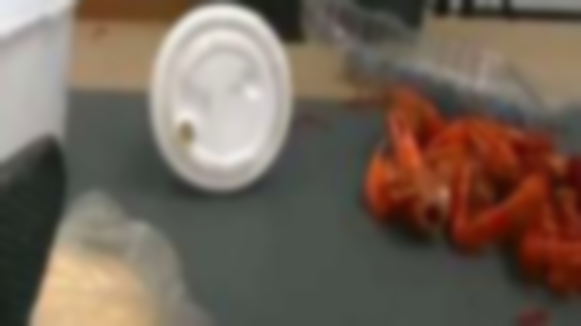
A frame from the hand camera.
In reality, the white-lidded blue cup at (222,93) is 3.6 inches wide.
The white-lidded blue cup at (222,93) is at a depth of 17.9 inches.
